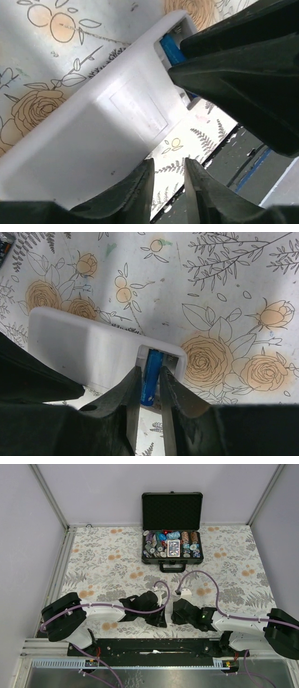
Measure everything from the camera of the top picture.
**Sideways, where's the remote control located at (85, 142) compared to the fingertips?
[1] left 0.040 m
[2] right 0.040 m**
1

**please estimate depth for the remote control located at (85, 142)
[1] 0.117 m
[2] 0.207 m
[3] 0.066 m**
1

